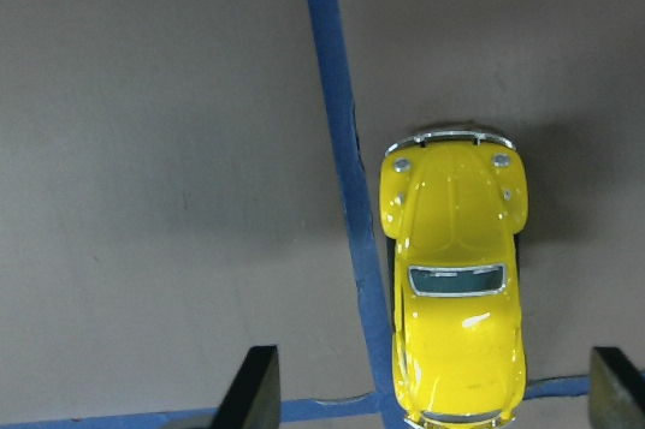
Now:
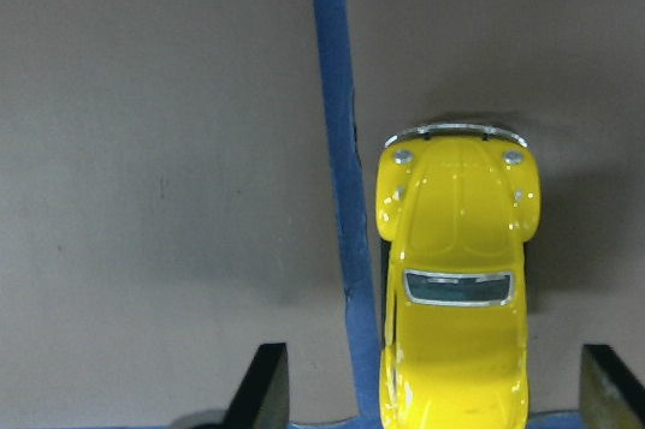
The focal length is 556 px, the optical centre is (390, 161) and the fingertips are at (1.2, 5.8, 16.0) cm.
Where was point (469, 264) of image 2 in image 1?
[466, 259]
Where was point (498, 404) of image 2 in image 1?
[498, 378]
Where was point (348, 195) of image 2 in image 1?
[354, 198]
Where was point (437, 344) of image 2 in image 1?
[440, 330]
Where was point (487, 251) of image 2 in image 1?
[482, 246]
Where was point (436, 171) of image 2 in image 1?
[432, 176]
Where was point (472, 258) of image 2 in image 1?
[468, 253]
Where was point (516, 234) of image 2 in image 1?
[507, 226]
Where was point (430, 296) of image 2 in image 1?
[432, 289]
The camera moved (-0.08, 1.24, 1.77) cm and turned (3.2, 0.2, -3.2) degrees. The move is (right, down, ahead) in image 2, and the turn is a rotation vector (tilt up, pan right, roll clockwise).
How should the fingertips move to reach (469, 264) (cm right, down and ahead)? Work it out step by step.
In image 1: (466, 259)
Lens distortion: small
With the camera's turn undone = (466, 259) rotated by (-3.2, -0.2, 3.2) degrees = (458, 295)
Shift in y = 295 − 264 = 31 px
Pixels from centre = 295 − 161 = 134 px
Depth = (focal length × move down − pixels from centre × move ahead) / shift = (556 × 1.24 − 134 × 1.77) / 31 = (689.44 − 237.18) / 31 = 452.26 / 31 = 14.6 cm
Right of the camera = (x − centre x) × depth / focal length = (469 − 390) × 14.6 / 556 = 2.1 cm
Down from the camera = (y − centre y) × depth / focal length = (264 − 161) × 14.6 / 556 = 2.7 cm
Offset = (right, down, depth) − fingertips = (2.1, 2.7, 14.6) − (1.2, 5.8, 16.0) = (0.9, -3.1, -1.4) cm
Would the fingertips close on that exact spot? no
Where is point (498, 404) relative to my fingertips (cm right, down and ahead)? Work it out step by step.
In image 1: (498, 378)
Lens distortion: small
With the camera's turn undone = (498, 378) rotated by (-3.2, -0.2, 3.2) degrees = (485, 420)
Shift in y = 420 − 404 = 16 px
Pixels from centre = 420 − 161 = 259 px
Depth = (focal length × move down − pixels from centre × move ahead) / shift = (556 × 1.24 − 259 × 1.77) / 16 = (689.44 − 458.43) / 16 = 231.01 / 16 = 14.4 cm
Right of the camera = (x − centre x) × depth / focal length = (498 − 390) × 14.4 / 556 = 2.8 cm
Down from the camera = (y − centre y) × depth / focal length = (404 − 161) × 14.4 / 556 = 6.3 cm
Offset = (right, down, depth) − fingertips = (2.8, 6.3, 14.4) − (1.2, 5.8, 16.0) = (1.6, 0.5, -1.6) cm
Would the fingertips close on that exact spot? yes
